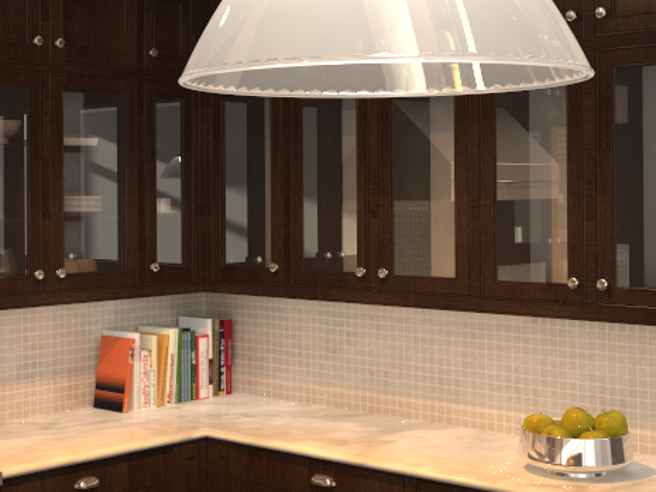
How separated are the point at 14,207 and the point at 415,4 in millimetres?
3354

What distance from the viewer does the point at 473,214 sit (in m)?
3.96

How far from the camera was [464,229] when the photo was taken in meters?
3.98

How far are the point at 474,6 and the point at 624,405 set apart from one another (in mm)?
3312

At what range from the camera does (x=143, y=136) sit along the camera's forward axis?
444 centimetres

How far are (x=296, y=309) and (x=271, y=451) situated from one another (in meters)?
0.82

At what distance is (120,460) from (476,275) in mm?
1274

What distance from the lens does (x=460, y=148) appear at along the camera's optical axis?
3.97 metres

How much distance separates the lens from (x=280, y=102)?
4436 mm

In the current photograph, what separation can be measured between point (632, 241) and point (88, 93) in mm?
1861

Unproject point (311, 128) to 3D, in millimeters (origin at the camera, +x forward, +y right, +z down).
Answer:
(4355, -60, -410)

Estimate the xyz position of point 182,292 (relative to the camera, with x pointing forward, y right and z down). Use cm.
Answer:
(462, -54, 17)

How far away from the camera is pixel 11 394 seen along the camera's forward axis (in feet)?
14.4

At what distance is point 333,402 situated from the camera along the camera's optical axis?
4.72m

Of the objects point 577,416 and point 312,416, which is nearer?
point 577,416

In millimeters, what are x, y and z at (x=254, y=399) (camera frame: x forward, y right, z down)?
(4877, -288, 597)

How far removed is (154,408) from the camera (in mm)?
4662

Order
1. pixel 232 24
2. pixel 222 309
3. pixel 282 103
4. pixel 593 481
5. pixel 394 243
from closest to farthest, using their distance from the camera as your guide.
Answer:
pixel 232 24
pixel 593 481
pixel 394 243
pixel 282 103
pixel 222 309

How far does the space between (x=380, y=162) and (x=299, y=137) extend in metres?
0.36

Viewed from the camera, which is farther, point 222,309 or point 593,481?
point 222,309

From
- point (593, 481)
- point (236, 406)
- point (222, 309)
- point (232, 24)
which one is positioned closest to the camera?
point (232, 24)

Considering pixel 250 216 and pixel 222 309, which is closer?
pixel 250 216

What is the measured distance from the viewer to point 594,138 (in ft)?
12.1
